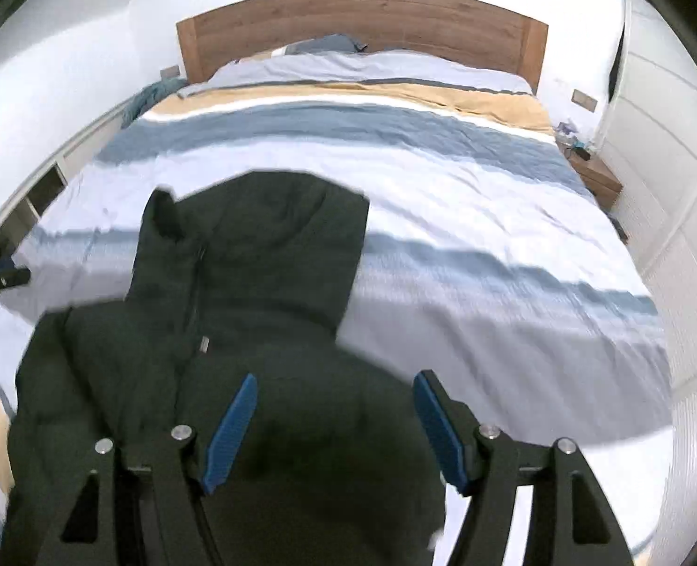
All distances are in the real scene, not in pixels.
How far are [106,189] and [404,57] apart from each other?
1.095 meters

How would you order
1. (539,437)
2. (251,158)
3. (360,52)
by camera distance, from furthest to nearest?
(360,52)
(251,158)
(539,437)

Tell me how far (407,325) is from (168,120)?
1105 millimetres

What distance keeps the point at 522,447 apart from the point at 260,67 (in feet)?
4.412

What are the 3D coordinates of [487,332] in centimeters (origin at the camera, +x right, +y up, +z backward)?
(15.5, -5.3, -28.8)

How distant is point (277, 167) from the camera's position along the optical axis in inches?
19.88

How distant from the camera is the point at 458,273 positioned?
0.341m

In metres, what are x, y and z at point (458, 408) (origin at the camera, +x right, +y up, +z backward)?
(0.037, -0.041, -0.084)

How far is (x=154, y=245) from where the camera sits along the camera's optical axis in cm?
28.7

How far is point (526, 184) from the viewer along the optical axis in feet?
1.637

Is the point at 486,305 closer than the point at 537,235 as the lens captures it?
Yes

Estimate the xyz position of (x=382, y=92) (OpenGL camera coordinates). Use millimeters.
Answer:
(120, 633, -798)

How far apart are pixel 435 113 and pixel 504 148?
9.64 inches

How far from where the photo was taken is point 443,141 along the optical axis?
1.924 feet

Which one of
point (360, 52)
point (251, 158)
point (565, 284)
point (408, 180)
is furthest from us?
point (360, 52)

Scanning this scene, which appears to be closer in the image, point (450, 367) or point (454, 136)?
point (450, 367)

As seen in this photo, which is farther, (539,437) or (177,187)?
(177,187)

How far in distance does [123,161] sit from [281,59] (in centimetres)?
74.9

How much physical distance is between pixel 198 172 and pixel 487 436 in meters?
0.640

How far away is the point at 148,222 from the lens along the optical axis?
0.969 ft

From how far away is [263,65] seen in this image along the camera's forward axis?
0.911m

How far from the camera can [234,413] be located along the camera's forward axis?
0.082m

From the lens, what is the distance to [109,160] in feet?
2.067
